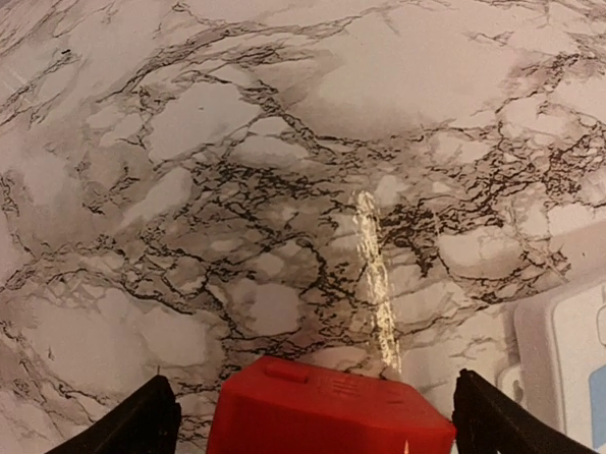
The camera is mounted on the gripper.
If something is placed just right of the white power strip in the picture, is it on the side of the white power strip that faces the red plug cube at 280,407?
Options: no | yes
no
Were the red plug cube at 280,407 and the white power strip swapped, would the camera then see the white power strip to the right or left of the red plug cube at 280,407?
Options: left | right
left
